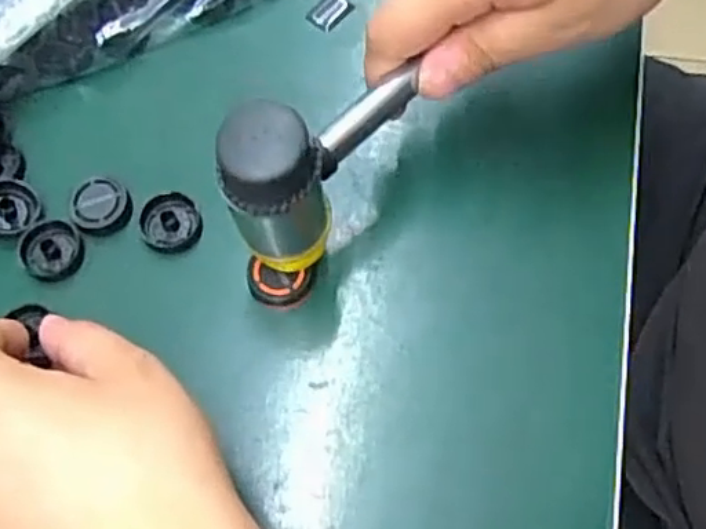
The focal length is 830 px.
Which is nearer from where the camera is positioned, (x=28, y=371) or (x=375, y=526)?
(x=28, y=371)

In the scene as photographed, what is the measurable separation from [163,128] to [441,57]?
0.138 m

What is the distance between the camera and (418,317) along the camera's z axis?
32.8 cm

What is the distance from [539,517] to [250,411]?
112mm

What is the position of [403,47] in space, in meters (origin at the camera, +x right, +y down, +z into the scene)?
(0.018, -0.076, 0.295)

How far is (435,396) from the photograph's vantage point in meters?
0.317

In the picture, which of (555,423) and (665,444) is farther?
(665,444)

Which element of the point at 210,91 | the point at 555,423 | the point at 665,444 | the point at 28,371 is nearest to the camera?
the point at 28,371

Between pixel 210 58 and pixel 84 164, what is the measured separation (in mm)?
77

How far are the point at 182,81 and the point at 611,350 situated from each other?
0.219 metres

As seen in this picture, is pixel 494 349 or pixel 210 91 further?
pixel 210 91

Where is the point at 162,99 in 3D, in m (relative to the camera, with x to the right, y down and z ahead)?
(-0.087, -0.075, 0.376)

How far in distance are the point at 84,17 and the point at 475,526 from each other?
264 millimetres

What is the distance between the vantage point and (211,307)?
13.31 inches

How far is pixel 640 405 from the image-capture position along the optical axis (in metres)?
0.434

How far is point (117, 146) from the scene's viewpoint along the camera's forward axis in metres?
0.366

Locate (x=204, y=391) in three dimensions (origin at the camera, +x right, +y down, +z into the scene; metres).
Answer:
(-0.058, 0.050, 0.322)

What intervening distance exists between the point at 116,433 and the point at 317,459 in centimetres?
9.8

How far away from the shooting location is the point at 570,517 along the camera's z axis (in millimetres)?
298

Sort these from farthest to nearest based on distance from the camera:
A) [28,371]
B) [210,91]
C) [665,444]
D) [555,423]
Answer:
1. [665,444]
2. [210,91]
3. [555,423]
4. [28,371]

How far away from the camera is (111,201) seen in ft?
1.125

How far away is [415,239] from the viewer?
346 millimetres

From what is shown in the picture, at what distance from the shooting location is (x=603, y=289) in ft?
1.091
